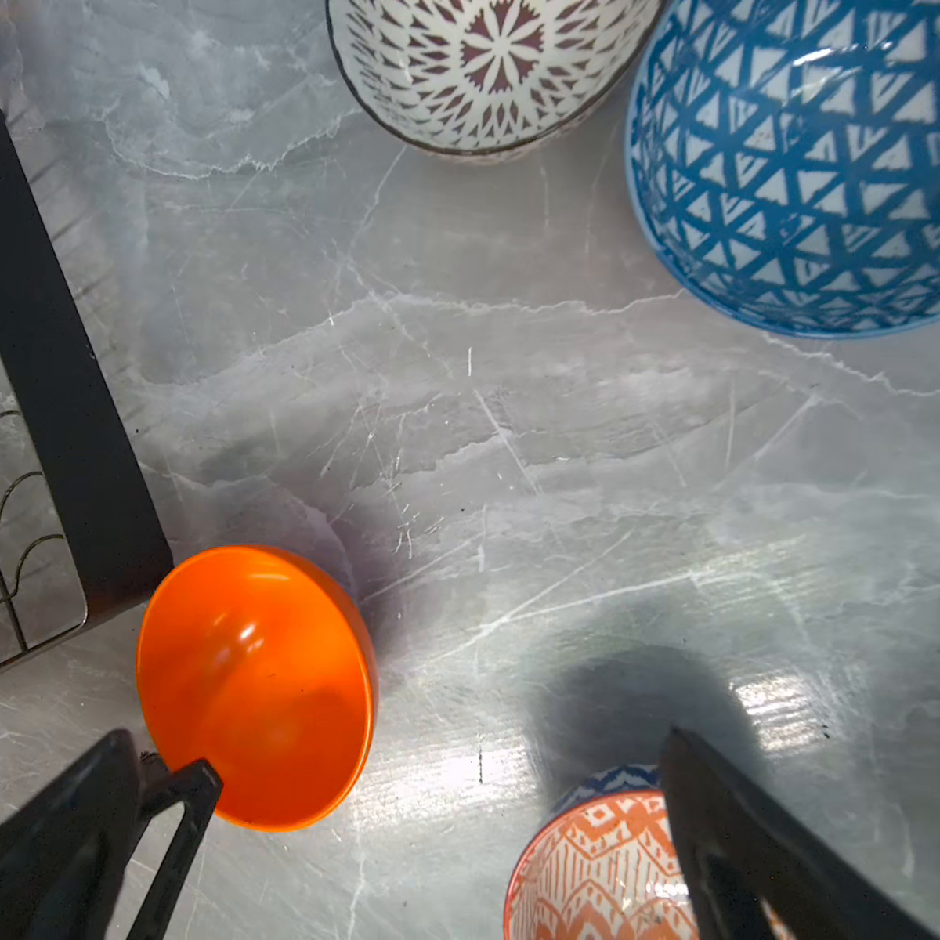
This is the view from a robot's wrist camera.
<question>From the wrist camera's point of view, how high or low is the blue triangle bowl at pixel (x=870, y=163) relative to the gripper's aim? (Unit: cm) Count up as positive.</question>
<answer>+9.0</answer>
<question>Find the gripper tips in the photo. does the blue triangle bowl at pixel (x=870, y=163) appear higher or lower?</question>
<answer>higher</answer>
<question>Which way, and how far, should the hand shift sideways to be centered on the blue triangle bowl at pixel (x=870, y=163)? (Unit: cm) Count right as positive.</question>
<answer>+16.5</answer>
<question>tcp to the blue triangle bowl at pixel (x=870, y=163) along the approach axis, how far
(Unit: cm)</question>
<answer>14.0</answer>
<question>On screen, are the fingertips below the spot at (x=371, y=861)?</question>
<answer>no</answer>
